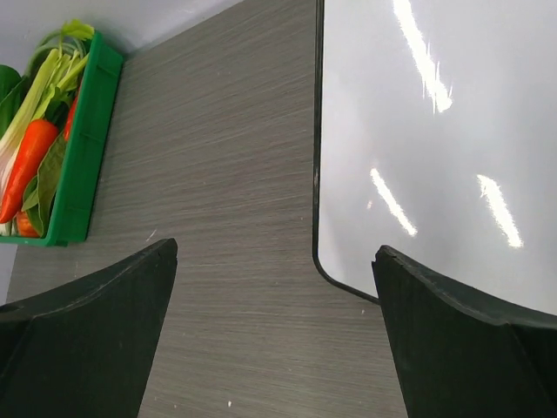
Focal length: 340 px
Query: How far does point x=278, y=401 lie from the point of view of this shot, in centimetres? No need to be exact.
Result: 32 centimetres
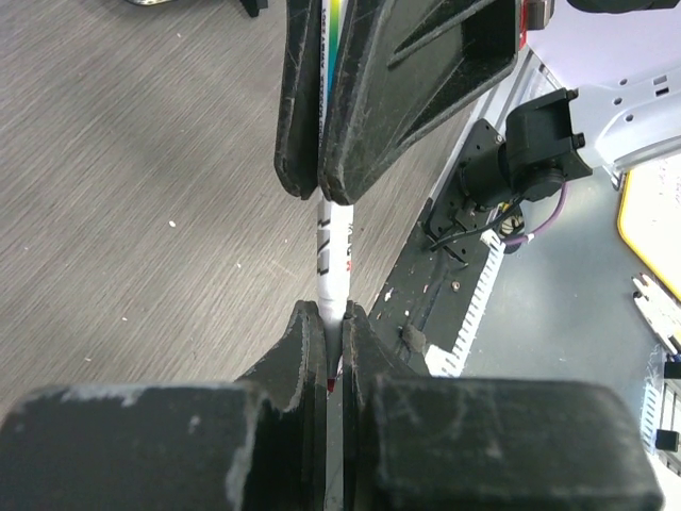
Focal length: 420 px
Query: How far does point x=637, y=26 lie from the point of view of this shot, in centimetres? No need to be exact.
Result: 57 centimetres
